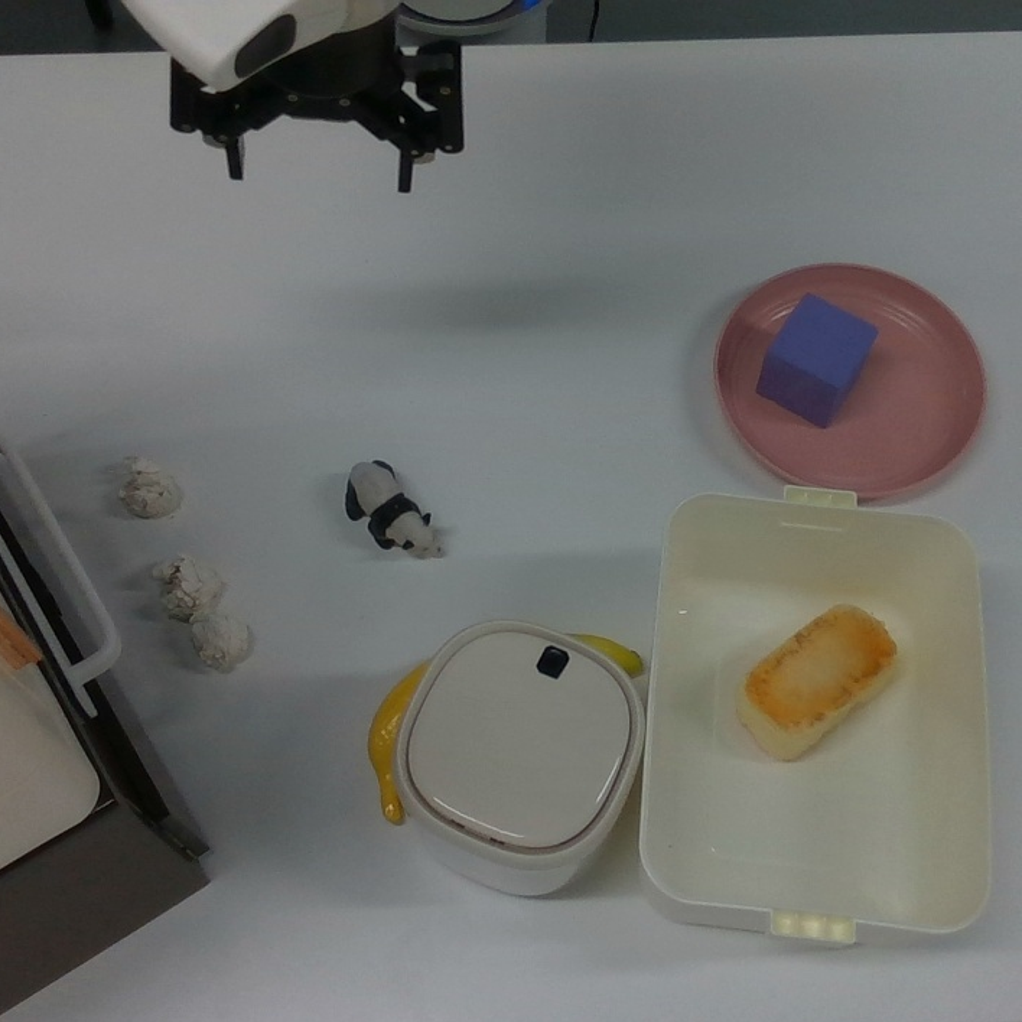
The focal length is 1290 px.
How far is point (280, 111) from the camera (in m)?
0.652
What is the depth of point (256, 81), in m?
0.640
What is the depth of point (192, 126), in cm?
67.3
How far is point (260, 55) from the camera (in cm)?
54.1
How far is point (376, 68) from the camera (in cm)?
61.3
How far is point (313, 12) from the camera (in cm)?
53.8
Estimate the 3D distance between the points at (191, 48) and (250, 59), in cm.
2.6
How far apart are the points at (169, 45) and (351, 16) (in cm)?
7.8
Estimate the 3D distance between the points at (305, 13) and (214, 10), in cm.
3.7
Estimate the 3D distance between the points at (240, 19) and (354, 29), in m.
0.069
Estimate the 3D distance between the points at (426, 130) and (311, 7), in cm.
15.9
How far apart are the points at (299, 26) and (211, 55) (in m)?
0.042
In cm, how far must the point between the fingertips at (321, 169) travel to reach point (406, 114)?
6.6
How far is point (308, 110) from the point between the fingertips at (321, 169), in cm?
7.0
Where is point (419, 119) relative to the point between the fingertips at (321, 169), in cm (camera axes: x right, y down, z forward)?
6.0, -1.7, -3.8
